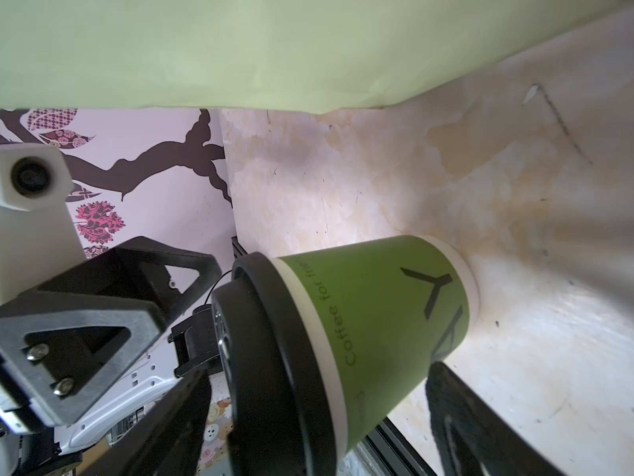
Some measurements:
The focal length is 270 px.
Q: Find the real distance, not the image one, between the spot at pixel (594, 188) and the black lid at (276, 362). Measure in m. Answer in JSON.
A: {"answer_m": 0.123}
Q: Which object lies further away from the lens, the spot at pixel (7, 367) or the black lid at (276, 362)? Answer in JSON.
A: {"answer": "spot at pixel (7, 367)"}
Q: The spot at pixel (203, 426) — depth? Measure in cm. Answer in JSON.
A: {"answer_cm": 9.4}
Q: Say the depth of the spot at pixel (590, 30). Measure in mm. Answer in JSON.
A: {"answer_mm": 85}
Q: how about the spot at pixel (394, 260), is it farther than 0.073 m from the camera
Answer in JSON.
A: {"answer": true}
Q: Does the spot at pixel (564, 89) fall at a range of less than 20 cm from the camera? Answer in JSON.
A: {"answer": true}
